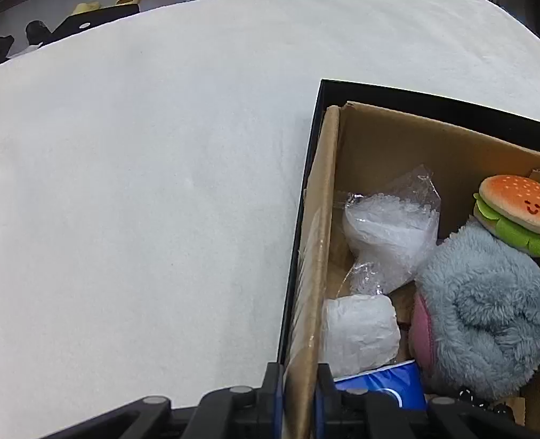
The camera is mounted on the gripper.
proximity winner the point at (236,183) vs the point at (188,75) - the point at (236,183)
Euclidean the grey fluffy toy seen at (489,317)–the burger plush seen at (525,215) - 0.052 metres
depth to the grey fluffy toy seen at (489,317) - 0.155 metres
